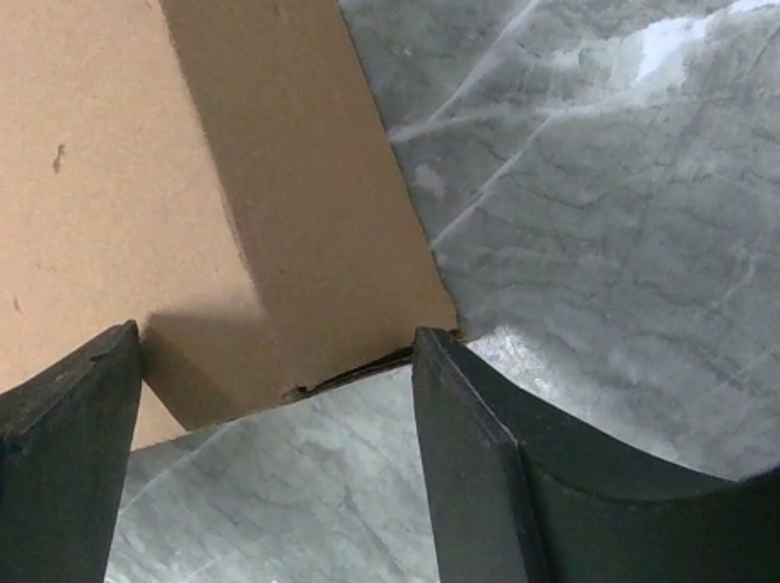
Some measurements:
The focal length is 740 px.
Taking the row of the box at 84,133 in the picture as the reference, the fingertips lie below it.
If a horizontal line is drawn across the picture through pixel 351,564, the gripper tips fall above it.
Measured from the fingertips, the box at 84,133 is 0.06 m away.
